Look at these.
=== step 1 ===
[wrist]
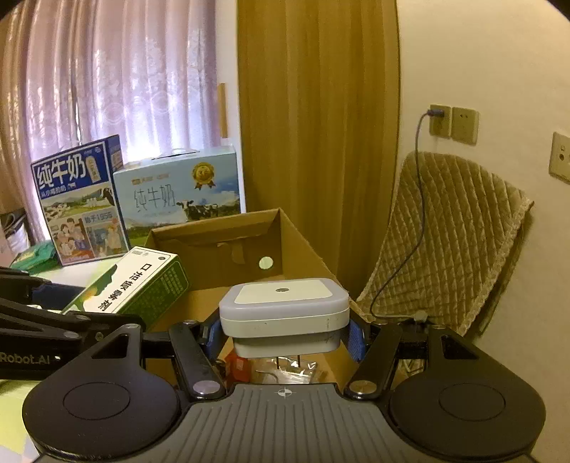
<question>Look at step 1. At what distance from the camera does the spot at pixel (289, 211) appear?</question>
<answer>~29.8 inches</answer>
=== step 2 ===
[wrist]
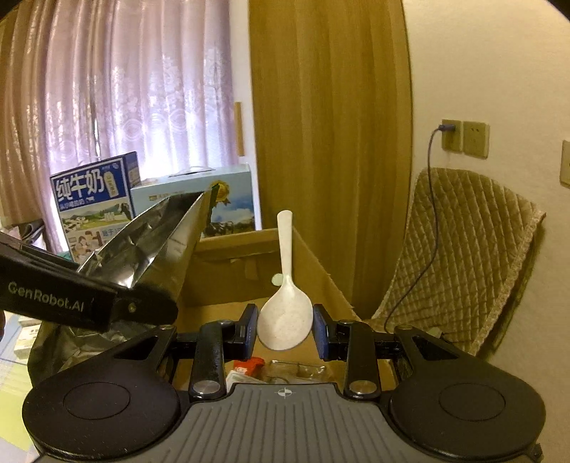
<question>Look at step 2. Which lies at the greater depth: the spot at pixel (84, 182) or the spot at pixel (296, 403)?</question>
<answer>The spot at pixel (84, 182)</answer>
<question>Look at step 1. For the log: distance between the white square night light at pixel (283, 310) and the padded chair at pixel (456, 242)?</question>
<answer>~23.1 inches</answer>
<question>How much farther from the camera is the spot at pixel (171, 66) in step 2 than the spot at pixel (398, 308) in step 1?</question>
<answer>15.9 inches</answer>
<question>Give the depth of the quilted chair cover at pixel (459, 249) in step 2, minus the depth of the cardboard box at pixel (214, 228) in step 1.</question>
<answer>5.2 inches</answer>
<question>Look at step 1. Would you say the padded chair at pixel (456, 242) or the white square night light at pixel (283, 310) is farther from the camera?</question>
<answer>The padded chair</answer>
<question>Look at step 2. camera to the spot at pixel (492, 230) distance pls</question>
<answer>~16.9 inches</answer>
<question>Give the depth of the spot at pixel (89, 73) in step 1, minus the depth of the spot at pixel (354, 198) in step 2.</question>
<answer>6.8 inches</answer>
